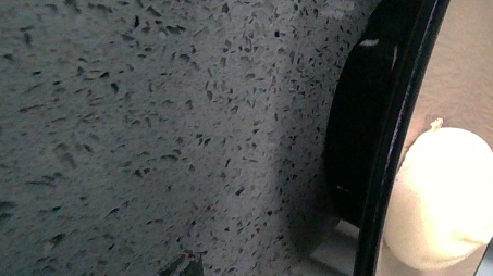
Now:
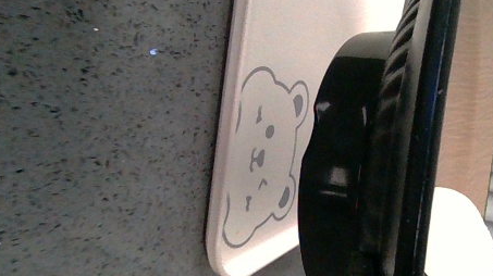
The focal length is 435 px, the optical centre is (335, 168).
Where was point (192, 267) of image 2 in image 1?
hidden
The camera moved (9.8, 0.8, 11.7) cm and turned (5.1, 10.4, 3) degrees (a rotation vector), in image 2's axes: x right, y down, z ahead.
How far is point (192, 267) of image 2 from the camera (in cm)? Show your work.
In image 1: hidden, so can't triangulate
Estimated depth ≈ 23.7 cm
